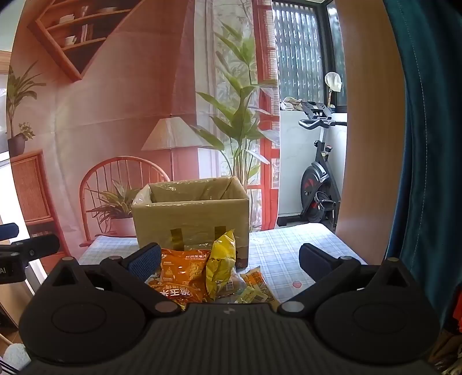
- If you covered the half of the photo that does show the potted plant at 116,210, which half would stay visible, right or left?
- right
- To keep a tool well away from the yellow packet at 222,261, on which side of the potted plant should it wait, left or right in the image?
- left
